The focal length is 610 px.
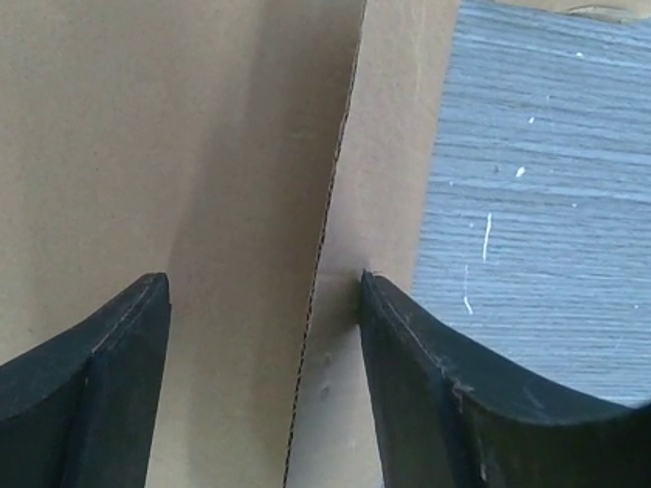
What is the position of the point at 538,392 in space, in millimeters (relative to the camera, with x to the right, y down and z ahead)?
(26, 18, 80)

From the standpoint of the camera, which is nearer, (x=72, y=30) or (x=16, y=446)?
(x=16, y=446)

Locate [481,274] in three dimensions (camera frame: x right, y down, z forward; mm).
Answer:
(55, 11, 224)

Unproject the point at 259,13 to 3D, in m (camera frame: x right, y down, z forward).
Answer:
(-0.019, -0.065, 0.168)

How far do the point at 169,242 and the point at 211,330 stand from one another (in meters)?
0.033

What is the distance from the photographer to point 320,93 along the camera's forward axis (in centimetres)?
18.0

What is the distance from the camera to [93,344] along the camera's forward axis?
96 mm

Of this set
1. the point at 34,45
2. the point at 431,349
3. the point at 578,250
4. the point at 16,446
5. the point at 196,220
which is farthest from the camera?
the point at 578,250

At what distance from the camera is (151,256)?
18.3 cm

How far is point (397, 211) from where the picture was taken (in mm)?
188

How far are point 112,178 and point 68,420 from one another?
0.357 ft

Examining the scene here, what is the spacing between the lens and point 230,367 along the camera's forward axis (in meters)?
0.203

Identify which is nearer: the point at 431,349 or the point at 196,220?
the point at 431,349

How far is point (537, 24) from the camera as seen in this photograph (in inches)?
7.61

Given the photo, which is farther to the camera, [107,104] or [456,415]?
[107,104]

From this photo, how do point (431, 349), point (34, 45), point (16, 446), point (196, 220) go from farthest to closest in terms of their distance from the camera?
1. point (196, 220)
2. point (34, 45)
3. point (431, 349)
4. point (16, 446)

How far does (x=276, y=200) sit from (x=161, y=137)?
1.57 inches

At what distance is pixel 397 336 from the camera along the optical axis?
0.107 metres

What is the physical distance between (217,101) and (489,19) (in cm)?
8.7

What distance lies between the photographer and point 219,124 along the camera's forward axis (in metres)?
0.176

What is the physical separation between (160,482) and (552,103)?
185 mm

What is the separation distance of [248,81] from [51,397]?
12.1 centimetres

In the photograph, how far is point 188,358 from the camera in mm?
198
